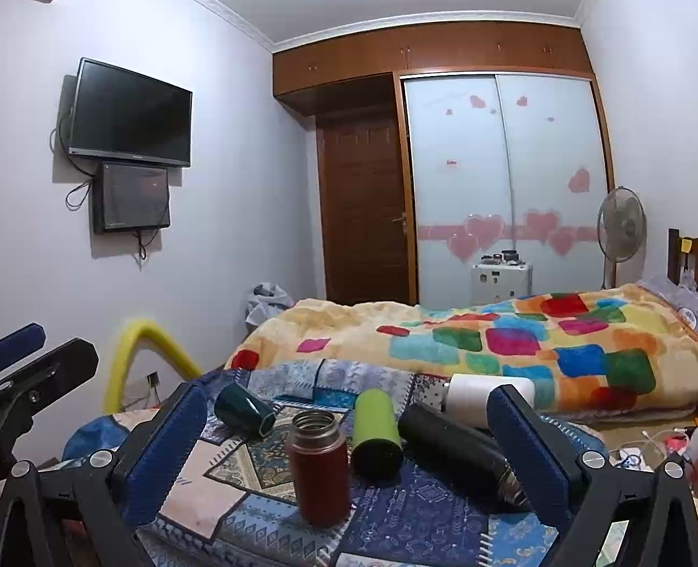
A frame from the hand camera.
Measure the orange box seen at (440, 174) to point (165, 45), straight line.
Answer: orange box not found
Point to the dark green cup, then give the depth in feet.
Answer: (244, 412), 1.6 feet
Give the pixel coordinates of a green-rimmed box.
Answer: can't see any green-rimmed box
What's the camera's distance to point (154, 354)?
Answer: 4.5 feet
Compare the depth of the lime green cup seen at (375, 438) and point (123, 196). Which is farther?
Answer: point (123, 196)
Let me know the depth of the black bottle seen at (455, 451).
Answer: 1.1 feet
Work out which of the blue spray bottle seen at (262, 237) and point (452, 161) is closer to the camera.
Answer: blue spray bottle not found
